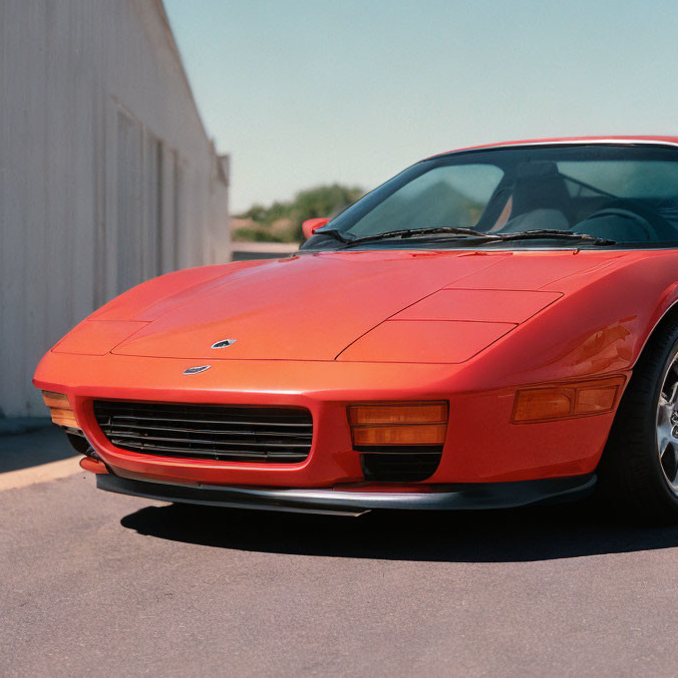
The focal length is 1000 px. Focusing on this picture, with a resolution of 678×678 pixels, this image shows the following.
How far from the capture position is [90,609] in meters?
2.49

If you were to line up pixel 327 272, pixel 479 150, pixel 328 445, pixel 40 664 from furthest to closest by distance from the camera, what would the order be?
pixel 479 150, pixel 327 272, pixel 328 445, pixel 40 664

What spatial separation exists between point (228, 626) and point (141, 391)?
0.81 metres

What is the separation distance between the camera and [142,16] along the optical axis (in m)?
9.76

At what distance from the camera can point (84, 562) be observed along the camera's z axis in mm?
2914

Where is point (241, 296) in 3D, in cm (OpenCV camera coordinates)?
(-33, -14, 336)

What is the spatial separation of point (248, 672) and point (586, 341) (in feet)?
4.40

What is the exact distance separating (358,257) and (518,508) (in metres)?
1.07

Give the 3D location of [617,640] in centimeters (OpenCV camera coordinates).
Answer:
(61, 67, 223)

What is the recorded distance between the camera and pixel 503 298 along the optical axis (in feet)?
9.65

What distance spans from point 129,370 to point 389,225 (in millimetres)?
1509

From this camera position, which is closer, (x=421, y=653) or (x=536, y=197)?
(x=421, y=653)

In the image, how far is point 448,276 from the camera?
128 inches

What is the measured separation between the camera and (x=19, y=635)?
232cm

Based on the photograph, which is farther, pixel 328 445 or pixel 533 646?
pixel 328 445

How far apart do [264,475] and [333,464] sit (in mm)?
200

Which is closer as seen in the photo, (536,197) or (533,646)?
(533,646)

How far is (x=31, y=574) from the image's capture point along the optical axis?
2.82 metres

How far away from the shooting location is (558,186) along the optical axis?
13.2 feet

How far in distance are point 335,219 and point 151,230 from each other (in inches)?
279

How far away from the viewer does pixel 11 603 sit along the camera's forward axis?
2561 mm

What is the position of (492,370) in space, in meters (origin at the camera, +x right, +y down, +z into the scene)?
(0.40, 0.08, 2.64)

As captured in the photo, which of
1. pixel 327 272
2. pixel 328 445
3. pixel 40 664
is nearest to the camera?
pixel 40 664
